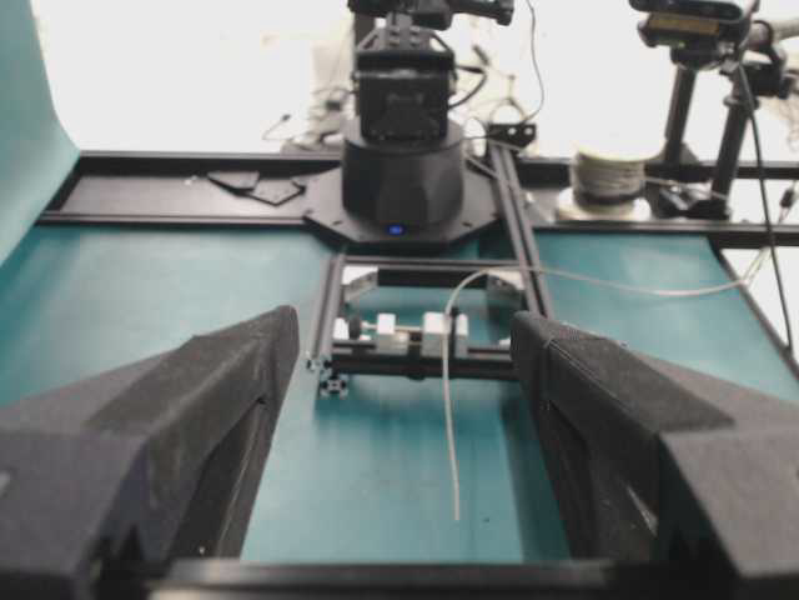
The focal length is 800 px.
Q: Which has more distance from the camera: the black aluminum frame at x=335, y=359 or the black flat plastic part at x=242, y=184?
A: It's the black flat plastic part.
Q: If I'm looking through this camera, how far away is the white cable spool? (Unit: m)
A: The white cable spool sits about 0.836 meters away.
